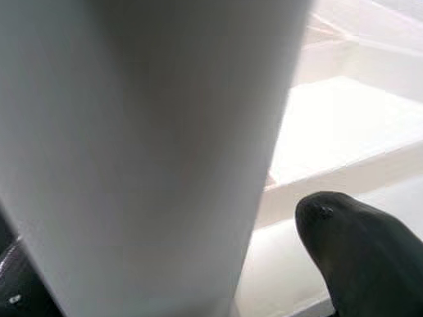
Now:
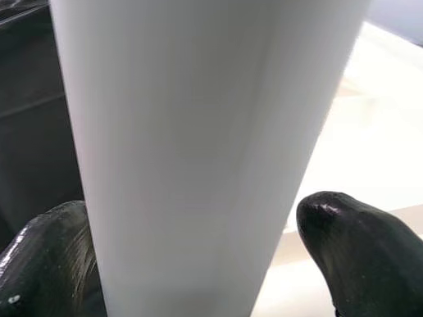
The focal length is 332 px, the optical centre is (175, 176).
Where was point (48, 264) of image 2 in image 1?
on the gripper
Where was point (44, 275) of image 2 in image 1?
on the gripper
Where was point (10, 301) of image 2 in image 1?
on the gripper
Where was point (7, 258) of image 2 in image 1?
on the gripper
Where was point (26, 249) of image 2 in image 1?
on the gripper
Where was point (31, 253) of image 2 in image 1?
on the gripper
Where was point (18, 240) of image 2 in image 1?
on the gripper
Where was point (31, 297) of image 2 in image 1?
on the gripper
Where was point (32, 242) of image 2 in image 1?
on the gripper
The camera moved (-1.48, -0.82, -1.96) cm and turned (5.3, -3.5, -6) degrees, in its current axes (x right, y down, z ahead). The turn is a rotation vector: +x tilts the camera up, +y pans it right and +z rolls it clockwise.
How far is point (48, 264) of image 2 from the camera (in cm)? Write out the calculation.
In image 1: it moves with the camera, so can't triangulate
Depth by eye ≈ 6.7 cm
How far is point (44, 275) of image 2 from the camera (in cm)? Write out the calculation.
In image 1: it moves with the camera, so can't triangulate
Depth by eye ≈ 6.4 cm
